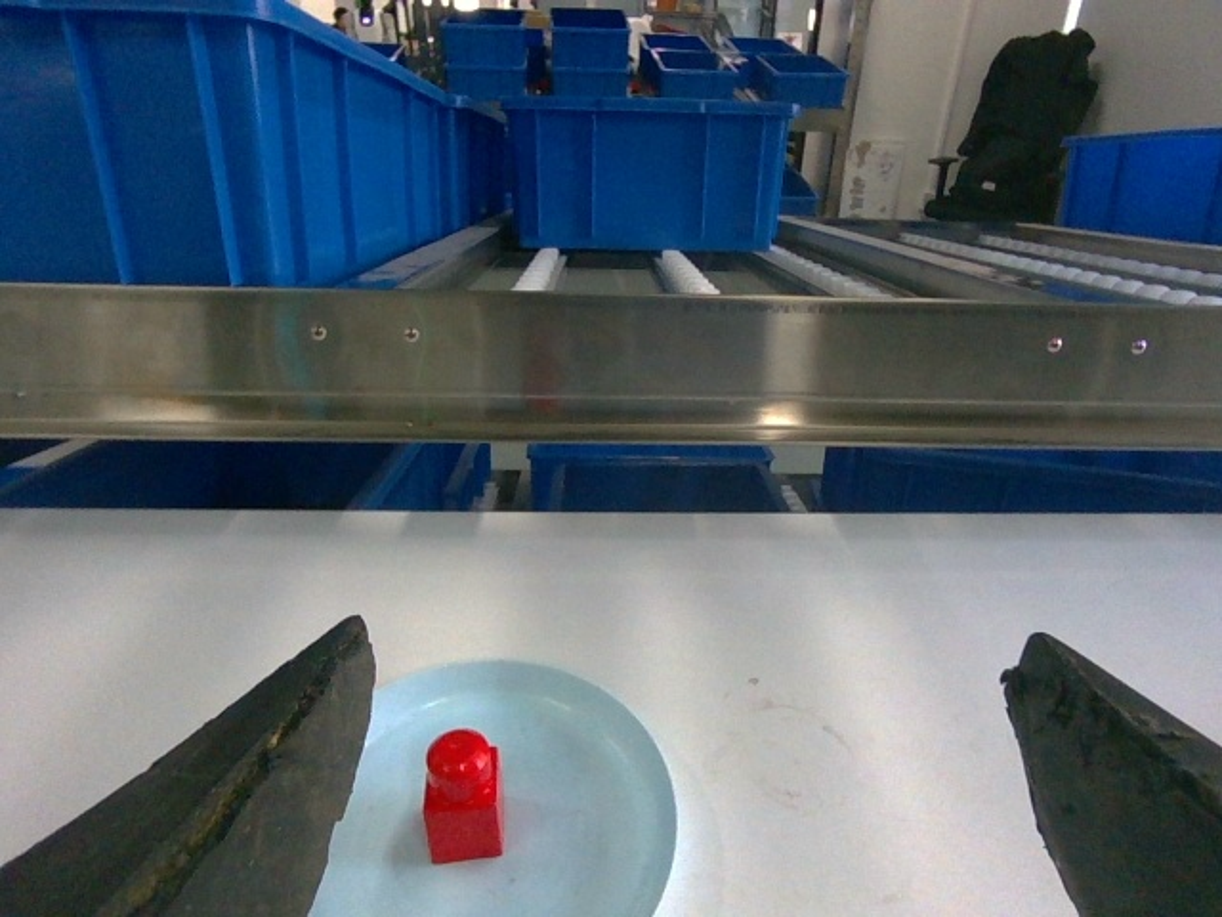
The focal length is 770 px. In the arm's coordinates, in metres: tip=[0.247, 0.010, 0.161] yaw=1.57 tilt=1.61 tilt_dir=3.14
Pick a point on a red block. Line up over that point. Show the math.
Red block: at (463, 795)
Spot straight below the gripper: below the image
Gap right in the image ≈ -0.074 m
Gap up in the image ≈ 0.133 m
Image right, in the arm's axes = (cos(yaw), sin(yaw)) = (cos(1.57), sin(1.57)) = (0.001, 1.000)
Image up, in the arm's axes = (-sin(yaw), cos(yaw)) = (-1.000, 0.001)
Move = gap right × image right + gap up × image up = -0.074 × (0.001, 1.000) + 0.133 × (-1.000, 0.001) = (-0.133, -0.074) m
Target = tip + move = (0.247, 0.010) + (-0.133, -0.074) = (0.114, -0.064) m
Length of the move = √((-0.133)² + (-0.074)²) = 0.152 m
Lined up before the move (within 0.02 m)? 0.152 ≥ 0.02, so no
